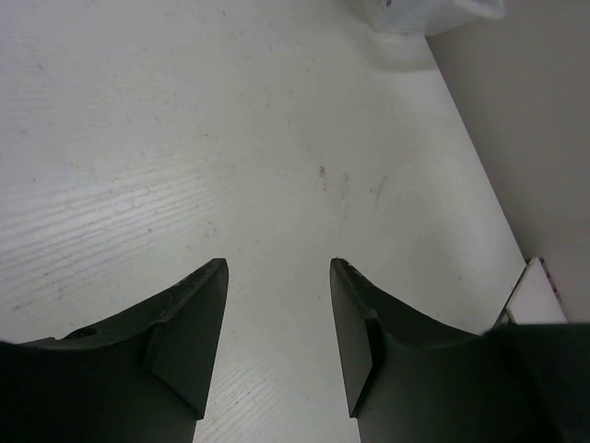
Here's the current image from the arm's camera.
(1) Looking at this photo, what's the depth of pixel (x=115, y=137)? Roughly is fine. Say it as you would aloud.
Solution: twenty-two centimetres
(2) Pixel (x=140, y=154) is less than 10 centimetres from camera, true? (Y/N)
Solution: N
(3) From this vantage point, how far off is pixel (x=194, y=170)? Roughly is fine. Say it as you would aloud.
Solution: twenty-five centimetres
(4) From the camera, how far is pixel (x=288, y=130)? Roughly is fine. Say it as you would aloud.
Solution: thirty-two centimetres
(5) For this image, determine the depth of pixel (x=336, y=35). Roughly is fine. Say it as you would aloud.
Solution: forty-one centimetres
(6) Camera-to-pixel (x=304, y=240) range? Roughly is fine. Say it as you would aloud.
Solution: thirty centimetres
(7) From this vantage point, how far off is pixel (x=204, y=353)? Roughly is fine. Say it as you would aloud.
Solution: twelve centimetres
